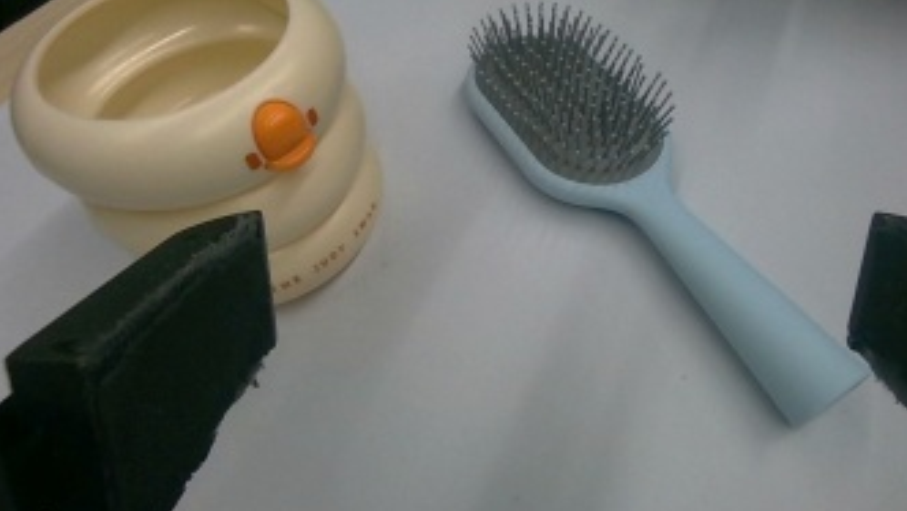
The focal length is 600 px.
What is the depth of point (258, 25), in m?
0.227
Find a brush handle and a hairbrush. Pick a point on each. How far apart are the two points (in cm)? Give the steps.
Brush handle: pixel (807, 370), depth: about 19.0 cm
Hairbrush: pixel (575, 110), depth: about 26.4 cm
Gap in the image plane: about 11.5 cm
Depth gap = 26.4 - 19.0 = 7.4 cm
Distance = sqrt(gap in the image plane^2 + depth gap^2) = sqrt(11.5^2 + 7.4^2) = 13.7 cm
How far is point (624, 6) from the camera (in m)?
0.358
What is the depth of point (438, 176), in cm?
27.9
